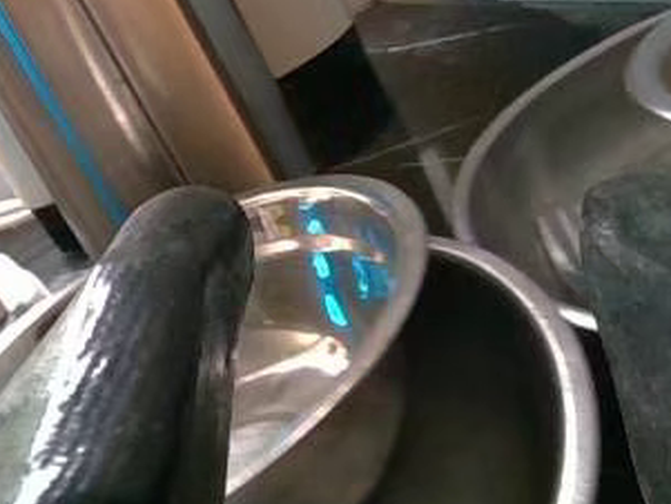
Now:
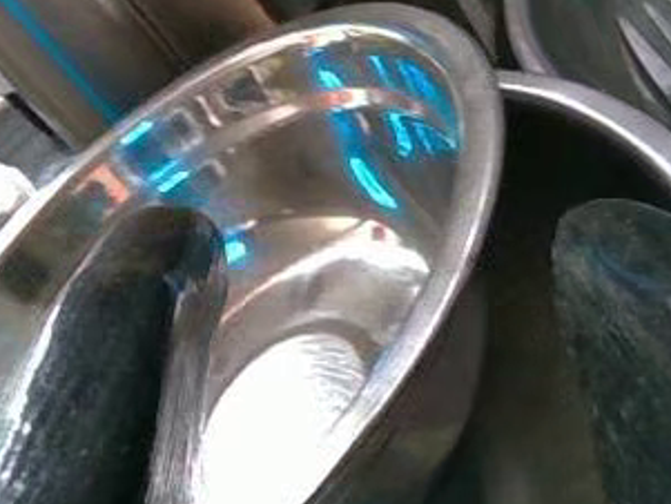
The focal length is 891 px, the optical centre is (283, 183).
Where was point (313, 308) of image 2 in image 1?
[277, 402]
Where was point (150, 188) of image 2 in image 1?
hidden
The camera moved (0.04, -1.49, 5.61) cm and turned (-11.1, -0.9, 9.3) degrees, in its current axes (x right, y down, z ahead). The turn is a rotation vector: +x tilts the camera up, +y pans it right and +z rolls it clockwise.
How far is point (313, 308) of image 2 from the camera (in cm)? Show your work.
Same point in image 1: (277, 402)
Lens distortion: small
With the camera's turn undone = (277, 402) rotated by (11.1, 0.9, -9.3) degrees = (312, 223)
Parallax in y = 223 - 308 = -85 px
Pixels from centre = 223 - 183 = 40 px
Depth = (focal length * move down - pixels from centre * move ahead) / parallax = (891 * (-1.49) - 40 * 5.61) / (-85) = (-1327.59 - 224.4) / (-85) = -1551.99 / (-85) = 18.3 cm
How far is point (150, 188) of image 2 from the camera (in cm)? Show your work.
Same point in image 1: hidden, so can't triangulate
Depth by eye: about 21.0 cm
